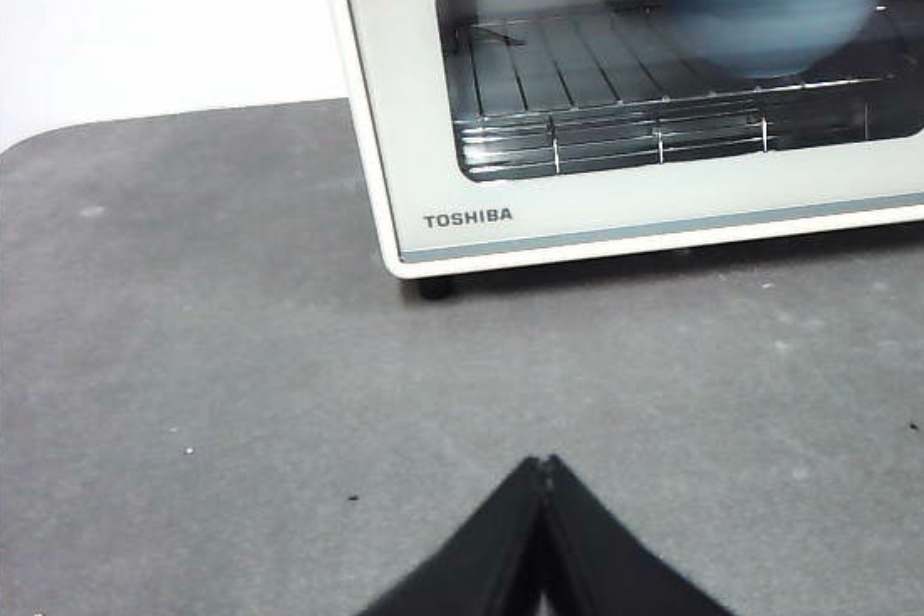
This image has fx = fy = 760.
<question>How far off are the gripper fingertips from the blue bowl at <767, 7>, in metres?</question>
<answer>0.272 metres</answer>
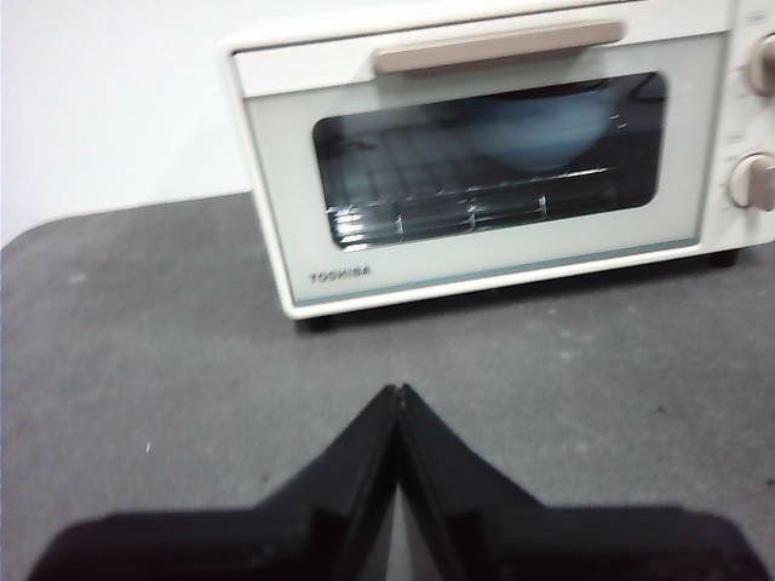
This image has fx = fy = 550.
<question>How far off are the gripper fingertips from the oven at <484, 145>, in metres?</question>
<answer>0.253 metres</answer>
